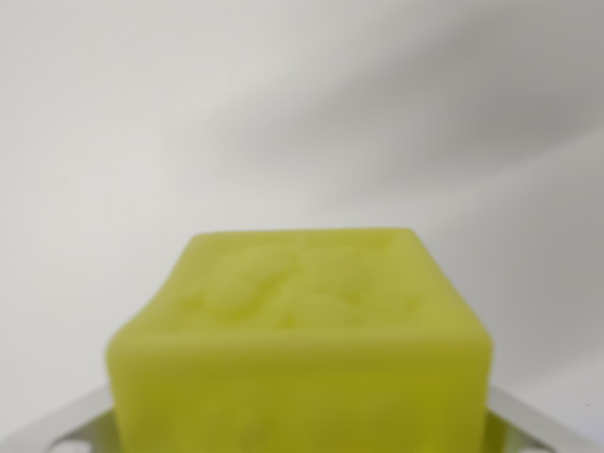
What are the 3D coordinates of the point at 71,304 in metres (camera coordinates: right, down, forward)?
(-0.153, 0.049, 0.309)

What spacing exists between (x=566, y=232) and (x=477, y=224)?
5.5 centimetres

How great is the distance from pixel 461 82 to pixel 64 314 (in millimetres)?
283

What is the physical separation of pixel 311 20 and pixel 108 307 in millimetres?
215

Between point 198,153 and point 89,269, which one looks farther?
point 89,269

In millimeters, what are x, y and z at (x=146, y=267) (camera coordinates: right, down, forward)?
(-102, 25, 301)

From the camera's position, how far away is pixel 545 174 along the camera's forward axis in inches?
11.15

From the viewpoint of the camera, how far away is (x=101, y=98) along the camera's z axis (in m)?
0.27

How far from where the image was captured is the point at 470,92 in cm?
26.9

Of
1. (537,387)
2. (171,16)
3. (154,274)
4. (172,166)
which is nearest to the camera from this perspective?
(171,16)

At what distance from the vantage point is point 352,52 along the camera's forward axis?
263 millimetres

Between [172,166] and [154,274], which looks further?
[154,274]

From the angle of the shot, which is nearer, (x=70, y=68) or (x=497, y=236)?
(x=70, y=68)

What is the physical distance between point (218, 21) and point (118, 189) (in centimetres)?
11.3

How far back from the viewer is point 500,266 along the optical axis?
301 millimetres

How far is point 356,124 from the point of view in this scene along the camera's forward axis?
0.28 meters

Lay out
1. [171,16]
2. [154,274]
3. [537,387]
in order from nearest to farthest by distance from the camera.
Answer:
[171,16] < [154,274] < [537,387]

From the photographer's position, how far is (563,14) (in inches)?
10.13

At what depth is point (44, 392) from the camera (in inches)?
12.93

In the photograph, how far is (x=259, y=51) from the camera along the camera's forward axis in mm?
263

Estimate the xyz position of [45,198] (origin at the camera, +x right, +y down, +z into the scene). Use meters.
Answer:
(-0.158, -0.018, 0.289)

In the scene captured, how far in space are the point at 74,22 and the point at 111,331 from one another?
18.7 centimetres

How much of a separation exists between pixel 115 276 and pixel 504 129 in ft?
0.82
